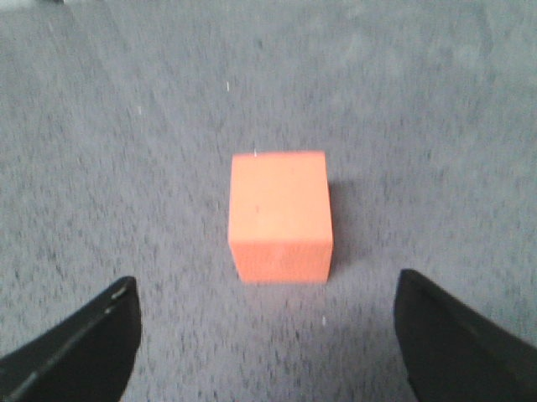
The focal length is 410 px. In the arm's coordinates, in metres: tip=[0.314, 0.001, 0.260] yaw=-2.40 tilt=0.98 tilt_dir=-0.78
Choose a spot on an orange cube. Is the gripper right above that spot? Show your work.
Orange cube: at (280, 238)
Where the gripper would land: (297, 398)
Offset right in the picture ≈ -0.003 m
Offset up in the picture ≈ 0.072 m
Picture right, in the arm's axes = (cos(yaw), sin(yaw)) = (cos(-2.40), sin(-2.40)) = (-0.737, -0.675)
Picture up, in the arm's axes = (-sin(yaw), cos(yaw)) = (0.675, -0.737)
Move = offset right * picture right + offset up * picture up = -0.003 * (-0.737, -0.675) + 0.072 * (0.675, -0.737) = (0.051, -0.051) m
Goal = tip + move = (0.314, 0.001) + (0.051, -0.051) = (0.365, -0.050) m
Length of the move = sqrt(0.051^2 + (-0.051)^2) = 0.072 m
Lined up (within 0.02 m)? 0.072 >= 0.02, so no
